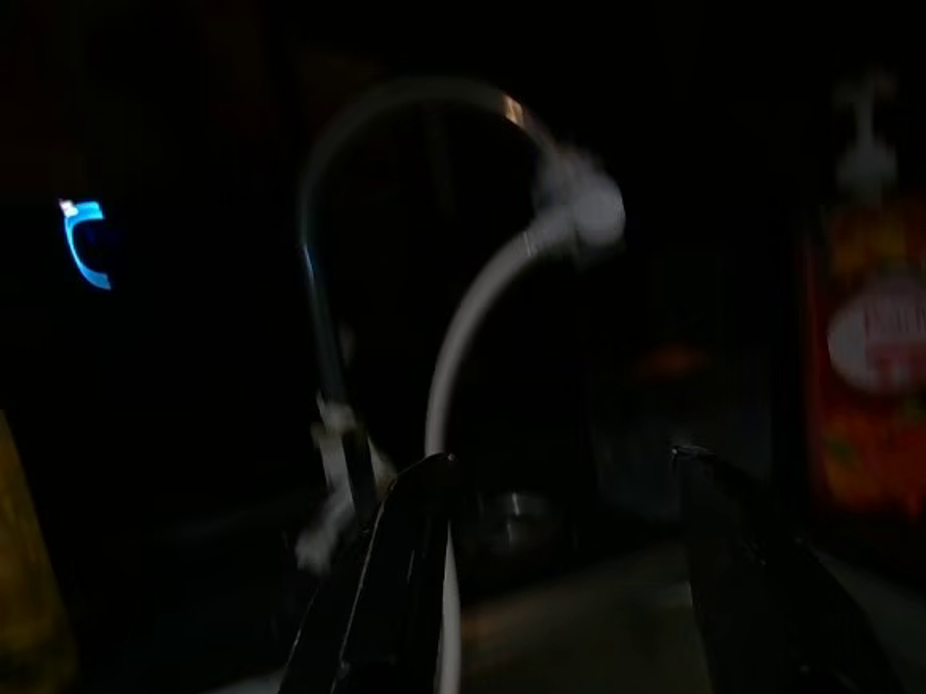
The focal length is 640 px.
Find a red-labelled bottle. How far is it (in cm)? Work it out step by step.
Location: (878, 360)
Opposite edges: (873, 75), (885, 513)
Apparent size = sqrt((885 - 873)^2 + (513 - 75)^2) = 438 px
True size: about 29.2 cm
Depth = focal length * true size / apparent size = 640 * 29.2 / 438 = 42.7 cm
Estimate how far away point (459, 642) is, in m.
0.375
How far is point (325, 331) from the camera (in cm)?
38.0
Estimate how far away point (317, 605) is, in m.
0.072
